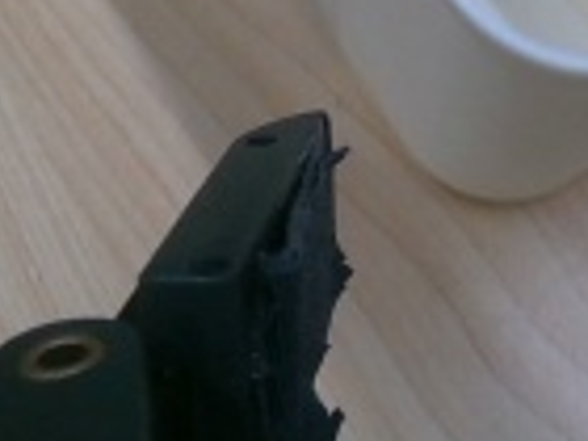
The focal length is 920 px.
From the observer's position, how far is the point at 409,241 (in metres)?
0.204

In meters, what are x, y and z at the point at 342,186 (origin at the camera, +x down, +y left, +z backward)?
(-0.008, -0.011, -0.208)

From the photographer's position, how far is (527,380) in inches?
7.62

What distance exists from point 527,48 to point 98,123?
4.37 inches

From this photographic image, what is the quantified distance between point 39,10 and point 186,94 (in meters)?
0.040

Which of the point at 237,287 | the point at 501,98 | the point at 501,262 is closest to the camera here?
the point at 237,287

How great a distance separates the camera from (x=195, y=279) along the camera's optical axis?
0.240 ft

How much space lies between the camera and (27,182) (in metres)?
0.208

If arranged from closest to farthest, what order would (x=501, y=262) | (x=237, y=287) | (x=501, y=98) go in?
1. (x=237, y=287)
2. (x=501, y=98)
3. (x=501, y=262)

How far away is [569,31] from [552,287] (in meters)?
0.065

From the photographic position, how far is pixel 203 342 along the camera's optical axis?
2.93 inches

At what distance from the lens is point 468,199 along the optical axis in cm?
20.7

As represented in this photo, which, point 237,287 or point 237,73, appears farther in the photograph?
point 237,73

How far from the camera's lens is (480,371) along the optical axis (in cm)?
19.4

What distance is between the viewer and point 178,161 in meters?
0.210

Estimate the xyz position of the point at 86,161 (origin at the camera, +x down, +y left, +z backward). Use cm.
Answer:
(-1.3, 4.3, -21.0)

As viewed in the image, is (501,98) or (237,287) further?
(501,98)

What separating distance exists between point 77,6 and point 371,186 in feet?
0.266

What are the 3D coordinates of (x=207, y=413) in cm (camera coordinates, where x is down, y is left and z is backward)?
(1.5, 0.6, -7.6)

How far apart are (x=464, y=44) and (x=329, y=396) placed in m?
0.083

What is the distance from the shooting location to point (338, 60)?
0.219m

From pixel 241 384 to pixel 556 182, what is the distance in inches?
5.28
